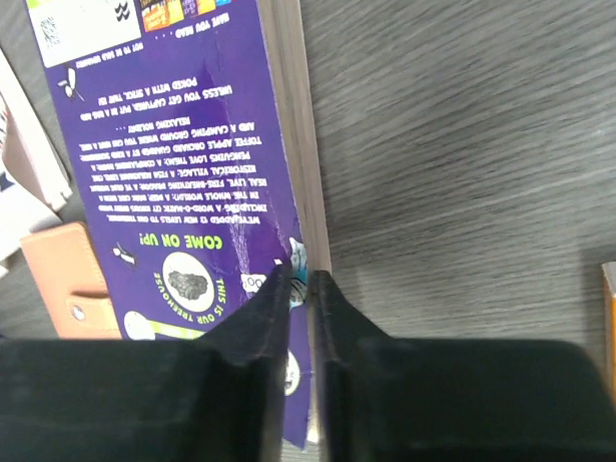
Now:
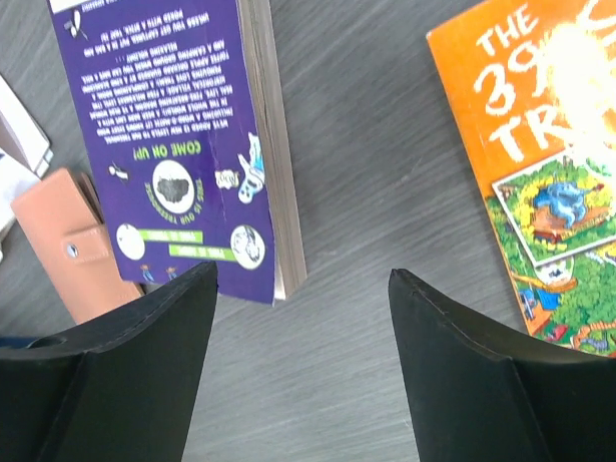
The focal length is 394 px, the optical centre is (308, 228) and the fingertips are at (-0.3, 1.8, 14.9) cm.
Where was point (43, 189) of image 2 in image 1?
[52, 239]
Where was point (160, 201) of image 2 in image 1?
[172, 295]
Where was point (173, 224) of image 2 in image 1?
[188, 322]
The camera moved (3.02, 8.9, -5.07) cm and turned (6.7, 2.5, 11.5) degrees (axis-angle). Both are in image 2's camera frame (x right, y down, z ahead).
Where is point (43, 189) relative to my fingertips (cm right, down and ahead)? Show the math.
Match in image 1: (52, 239)
Lens distortion: small
Corrected for the turn = (52, 239) rotated by (-6.7, -2.5, -11.5) degrees = (34, 342)
Parallax in y = 342 − 189 = 153 px
Pixels from centre = 342 − 228 = 114 px
Depth = (focal length × move down − pixels from centre × move ahead) ÷ parallax = (394 × 8.9 − 114 × (-5.07)) ÷ 153 = (3506.6 − (-577.98)) ÷ 153 = 4084.58 ÷ 153 = 26.7 cm
Right of the camera ≈ -18.3 cm
Down from the camera ≈ -2.6 cm
Offset = (right, down, depth) − fingertips = (-18.3, -2.6, 26.7) − (-0.3, 1.8, 14.9) = (-18.0, -4.4, 11.8) cm
Between the fingers? no
